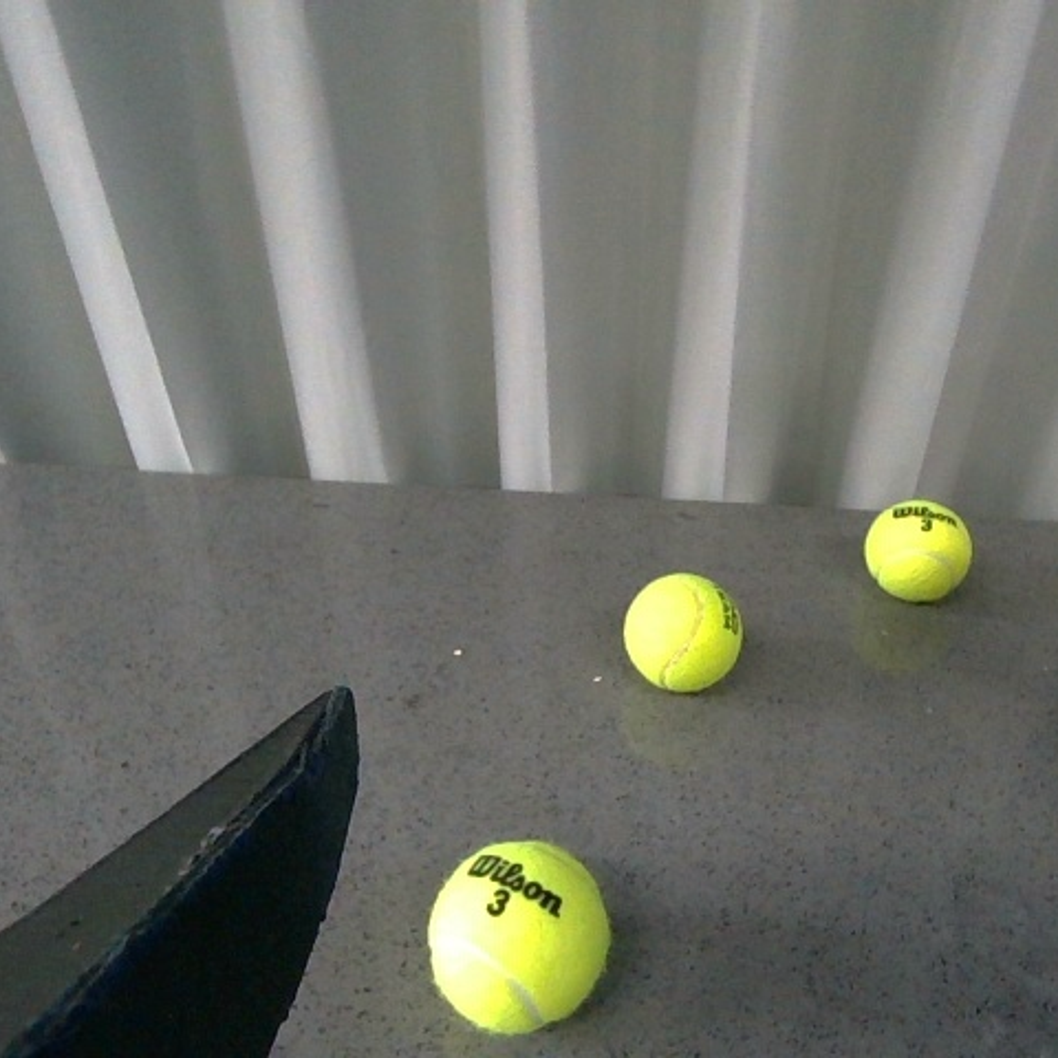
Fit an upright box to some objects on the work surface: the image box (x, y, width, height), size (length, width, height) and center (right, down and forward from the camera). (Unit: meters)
- yellow tennis ball: [428, 840, 183, 194], [0.059, 0.055, 0.062], [-0.003, 0.161, 0.328] m

